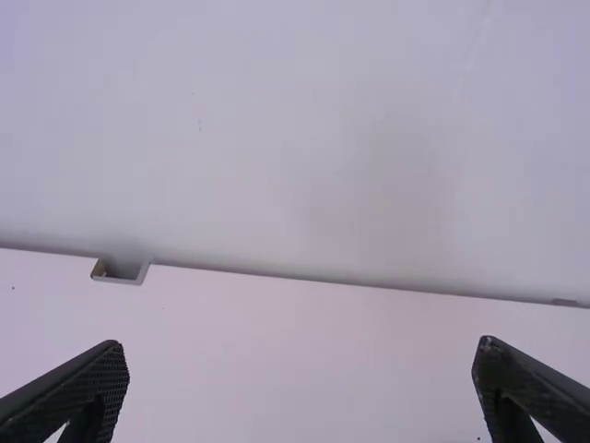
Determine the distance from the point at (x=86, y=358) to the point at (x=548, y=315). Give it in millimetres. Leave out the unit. 530
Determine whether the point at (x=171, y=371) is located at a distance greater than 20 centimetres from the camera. yes
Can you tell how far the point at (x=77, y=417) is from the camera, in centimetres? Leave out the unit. 8.1
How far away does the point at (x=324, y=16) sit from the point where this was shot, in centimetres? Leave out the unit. 24.9
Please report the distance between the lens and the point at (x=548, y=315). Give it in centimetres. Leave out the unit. 45.3
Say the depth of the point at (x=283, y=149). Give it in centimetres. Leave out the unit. 33.7
